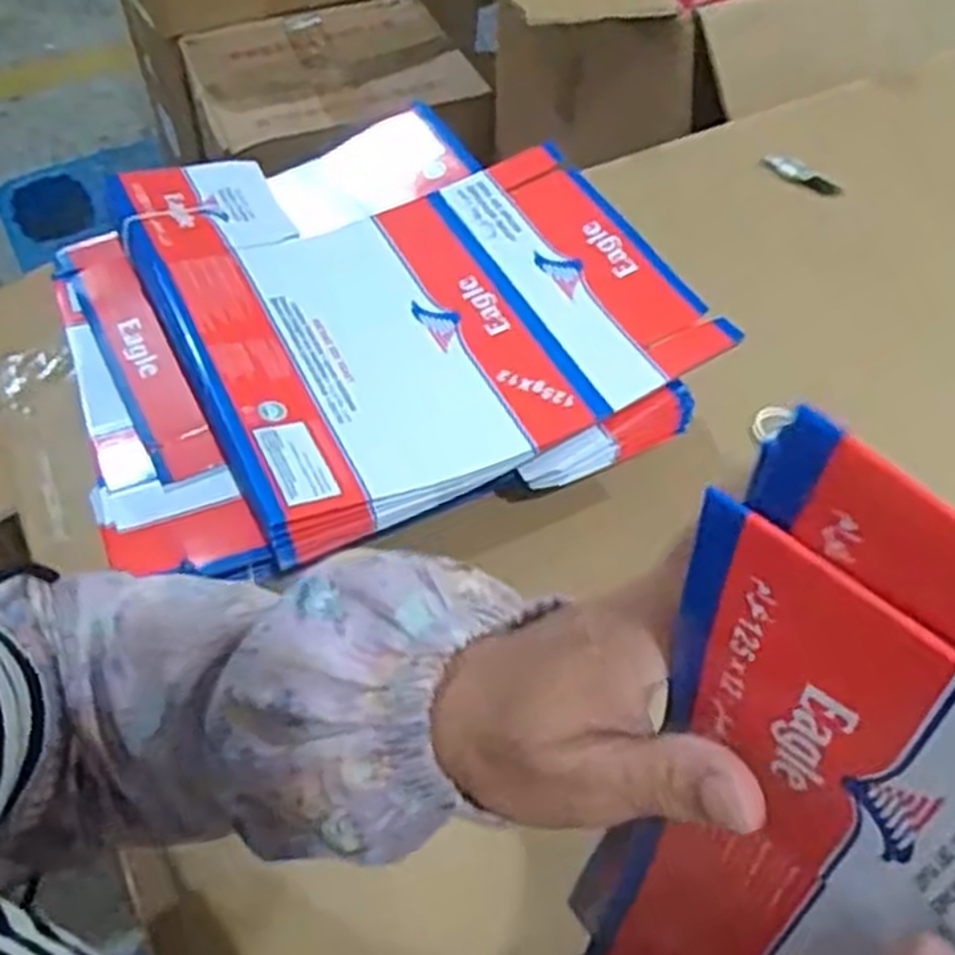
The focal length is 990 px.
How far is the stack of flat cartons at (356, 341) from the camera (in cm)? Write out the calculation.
Edges: (95, 480), (743, 332)
Physical span ≈ 43.9 cm
Span in pixels = √((743 − 95)² + (480 − 332)²) = 665 px
Depth = focal length × physical span ÷ span in pixels = 990 × 43.9 ÷ 665 = 65.4 cm
